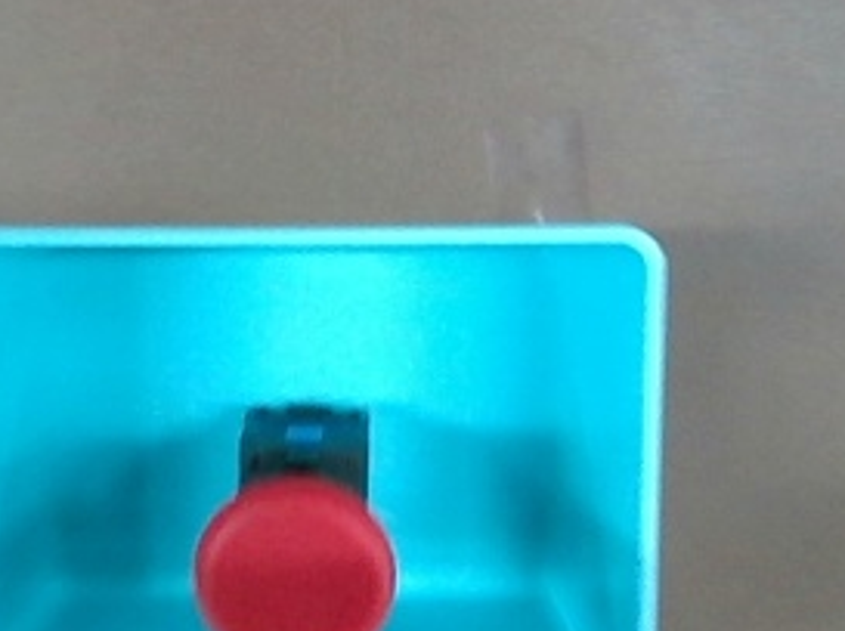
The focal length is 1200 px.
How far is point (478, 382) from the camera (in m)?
0.297
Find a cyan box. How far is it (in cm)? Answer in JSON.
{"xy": [94, 366], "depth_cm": 29.8}
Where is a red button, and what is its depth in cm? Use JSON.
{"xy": [292, 567], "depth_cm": 21.7}
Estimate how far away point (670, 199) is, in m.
0.293
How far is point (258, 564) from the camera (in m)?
0.217
